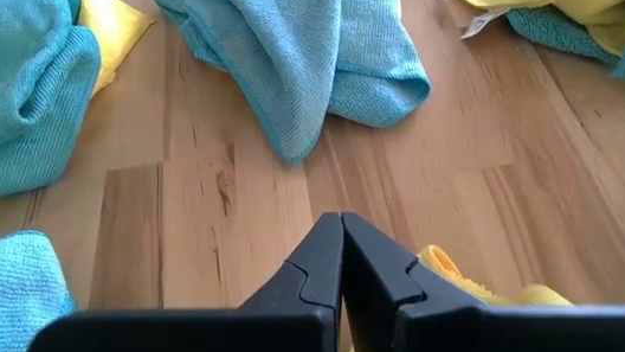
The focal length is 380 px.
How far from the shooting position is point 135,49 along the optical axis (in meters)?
0.31

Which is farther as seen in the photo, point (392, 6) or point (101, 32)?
point (101, 32)

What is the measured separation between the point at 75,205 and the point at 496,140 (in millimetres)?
272

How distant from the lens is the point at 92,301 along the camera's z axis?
0.22m

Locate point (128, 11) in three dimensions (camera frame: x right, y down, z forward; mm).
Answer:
(-154, -138, 313)

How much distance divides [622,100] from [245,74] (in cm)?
24.2

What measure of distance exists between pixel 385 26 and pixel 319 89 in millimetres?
66

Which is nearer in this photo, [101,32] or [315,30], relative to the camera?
[315,30]

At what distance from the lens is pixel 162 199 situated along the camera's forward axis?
9.54 inches

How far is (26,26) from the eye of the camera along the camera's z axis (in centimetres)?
25.0

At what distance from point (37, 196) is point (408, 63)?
263 millimetres

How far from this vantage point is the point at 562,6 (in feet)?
0.82

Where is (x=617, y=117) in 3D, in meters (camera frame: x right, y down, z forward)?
(0.192, -0.037, 0.240)

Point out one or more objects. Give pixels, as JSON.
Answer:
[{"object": "yellow towel", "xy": [478, 293]}]

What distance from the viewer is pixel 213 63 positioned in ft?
0.83

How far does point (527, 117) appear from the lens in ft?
0.81

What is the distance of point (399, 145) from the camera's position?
0.25 metres

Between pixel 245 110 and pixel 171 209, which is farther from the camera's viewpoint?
pixel 245 110
